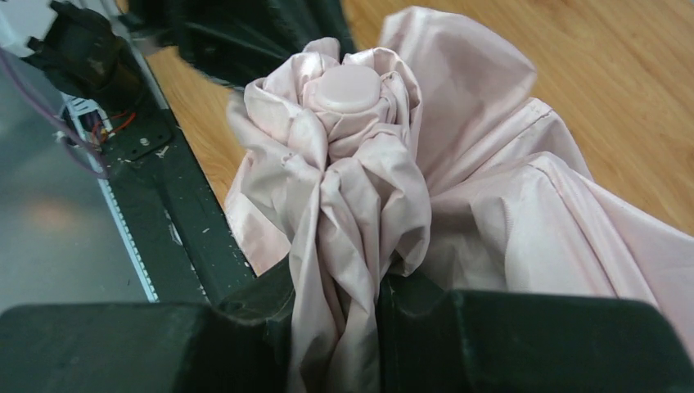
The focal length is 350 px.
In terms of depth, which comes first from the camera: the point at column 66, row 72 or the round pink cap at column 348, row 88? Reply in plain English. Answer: In the depth comparison of the point at column 66, row 72 and the round pink cap at column 348, row 88, the closer one is the round pink cap at column 348, row 88.
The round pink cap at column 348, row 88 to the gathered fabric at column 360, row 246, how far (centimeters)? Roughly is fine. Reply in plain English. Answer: Between the round pink cap at column 348, row 88 and the gathered fabric at column 360, row 246, the distance is 4 centimeters.
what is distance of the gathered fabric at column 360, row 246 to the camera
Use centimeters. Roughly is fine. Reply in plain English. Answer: Seen from the camera, the gathered fabric at column 360, row 246 lies at a depth of 8 centimeters.
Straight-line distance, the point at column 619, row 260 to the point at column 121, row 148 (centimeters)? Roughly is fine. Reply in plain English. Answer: From the point at column 619, row 260 to the point at column 121, row 148 it is 55 centimeters.
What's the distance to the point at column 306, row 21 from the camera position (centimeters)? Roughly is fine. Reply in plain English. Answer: Seen from the camera, the point at column 306, row 21 lies at a depth of 13 centimeters.
